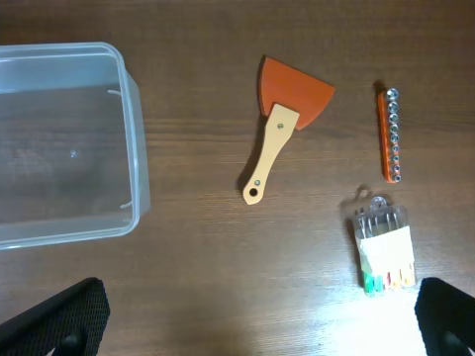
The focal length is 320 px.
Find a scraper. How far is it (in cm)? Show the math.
Location: (296, 95)
Edges: (243, 195), (300, 72)
Size in the image = sqrt((300 - 243)^2 + (195 - 72)^2) = 136 px
True size: about 17.4 cm
Depth = focal length * true size / size in the image = 320 * 17.4 / 136 = 40.9 cm
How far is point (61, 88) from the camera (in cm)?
39.3
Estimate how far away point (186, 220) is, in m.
0.411
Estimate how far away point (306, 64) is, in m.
0.421
